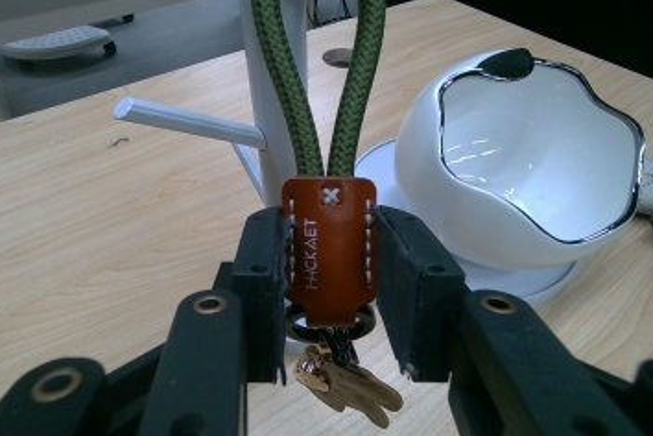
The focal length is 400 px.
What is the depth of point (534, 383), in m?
0.05
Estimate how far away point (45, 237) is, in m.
0.29
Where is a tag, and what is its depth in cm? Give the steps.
Position in the image: (329, 204)
Edges: (328, 179), (333, 326)
Span in the image = sqrt((333 - 328)^2 + (326 - 179)^2) = 147 px
Physical span ≈ 3.5 cm
Distance = focal length * physical span / span in the image = 400 * 3.5 / 147 = 9.5 cm
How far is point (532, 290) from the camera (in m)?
0.24
